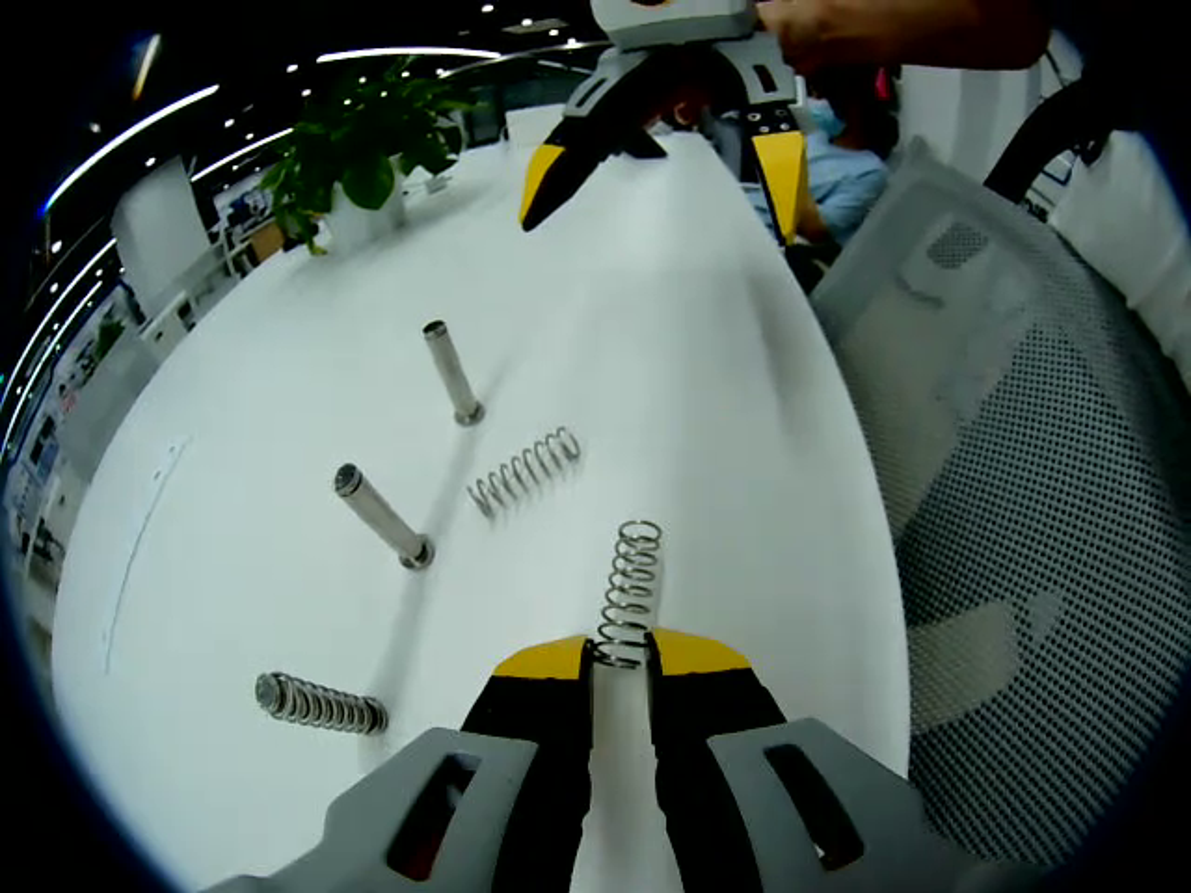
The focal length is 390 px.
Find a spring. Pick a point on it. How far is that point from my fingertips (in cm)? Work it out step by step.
Where the fingertips would meet: at (620, 638), depth: about 11.6 cm
Spring: at (639, 538), depth: about 15.6 cm
Forward = object depth - fingertip depth = 15.6 - 11.6 = 4.0 cm
Right of the fingertips: about 0.8 cm
Down from the fingertips: about -2.4 cm
Straight-line distance = sqrt(forward^2 + right^2 + down^2) = sqrt(4.0^2 + 0.8^2 + (-2.4)^2) = 4.7 cm
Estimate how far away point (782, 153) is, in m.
0.107
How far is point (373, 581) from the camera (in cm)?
14.8
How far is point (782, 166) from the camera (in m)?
0.108
